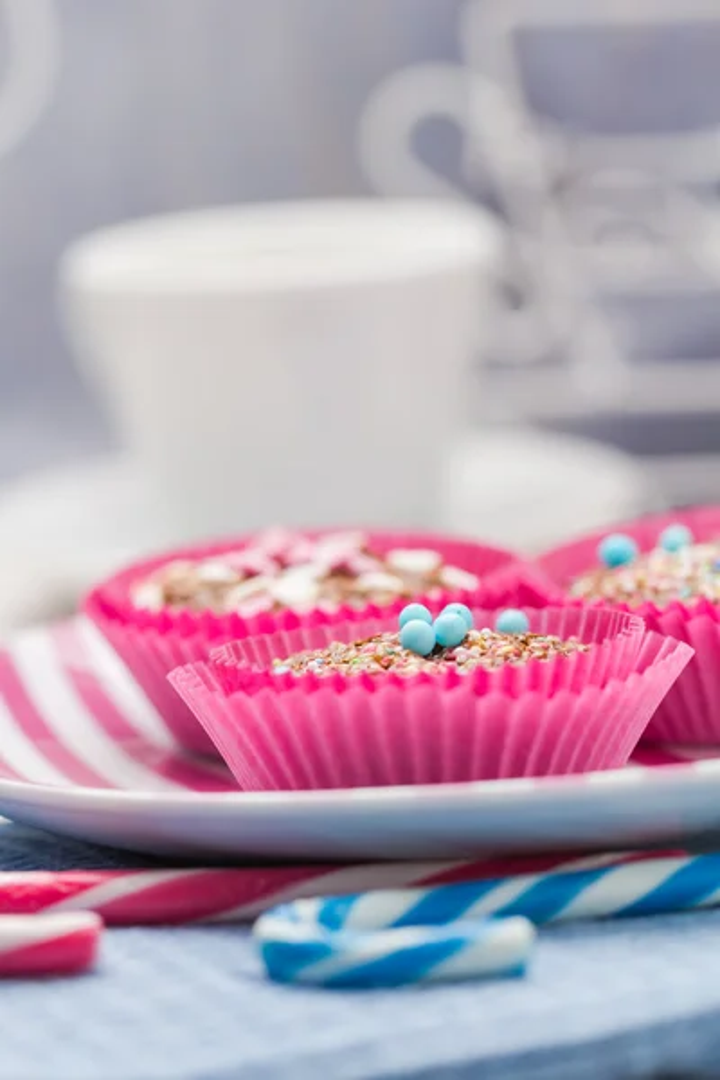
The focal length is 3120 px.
Estimate the distance between the camera and the candy cane at x=391, y=951.
1. 1.072 m 2. 0.367 m 3. 0.628 m 4. 1.831 m
2

What's the distance from my viewpoint to the cupcake at x=432, y=697?
1. 0.835 m 2. 0.203 m 3. 0.100 m 4. 0.412 m
4

Need to know if the white ceramic mug at x=285, y=355 is further from the camera than the muffin top at x=297, y=578.
1. Yes 2. No
1

Which object, the spot at pixel x=218, y=306 or the spot at pixel x=602, y=216, has more distance to the camera?
1. the spot at pixel x=218, y=306 2. the spot at pixel x=602, y=216
2

How far back from the lens is the spot at pixel x=458, y=303?
1. 0.347 m 2. 0.696 m 3. 0.173 m
2

